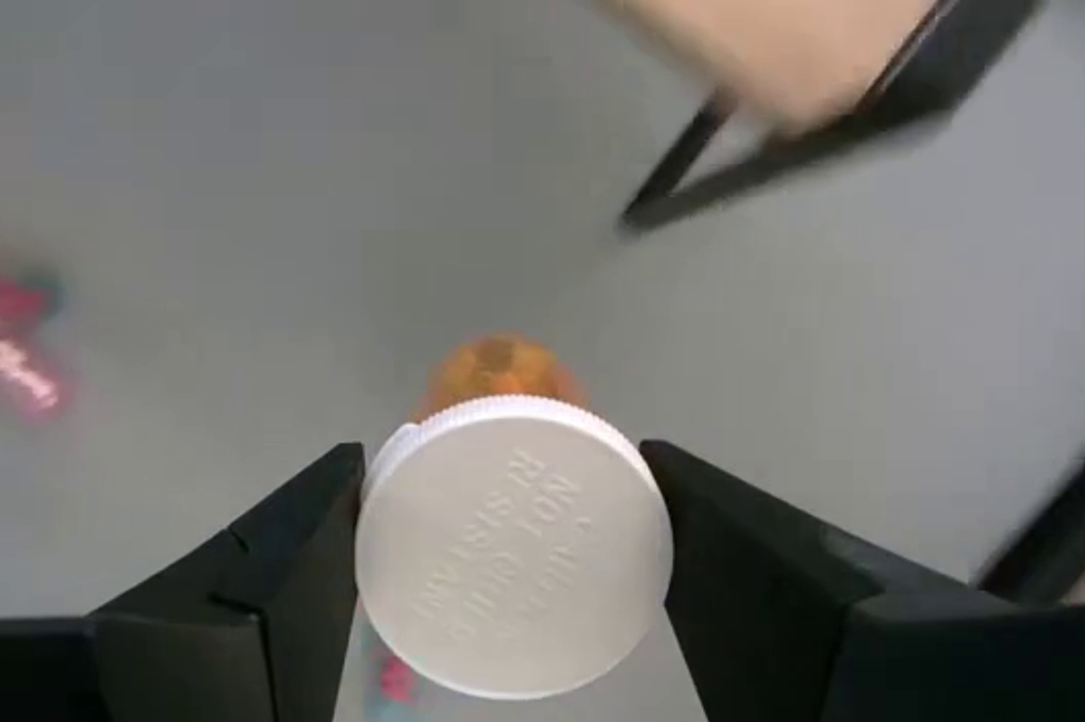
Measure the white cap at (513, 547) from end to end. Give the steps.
Physical size ≈ 4.1 cm
Opposite edges: (357, 547), (671, 547)
Size in pixels = 671 − 357 = 314 px
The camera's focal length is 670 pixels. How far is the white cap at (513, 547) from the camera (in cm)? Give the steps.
Depth = focal length × physical size / size in pixels = 670 × 4.1 / 314 = 8.7 cm
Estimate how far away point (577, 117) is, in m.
0.274
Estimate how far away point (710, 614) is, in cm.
8.5
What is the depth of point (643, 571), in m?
0.089
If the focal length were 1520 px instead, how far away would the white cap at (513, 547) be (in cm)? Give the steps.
Depth = focal length × physical size / size in pixels = 1520 × 4.1 / 314 = 19.8 cm
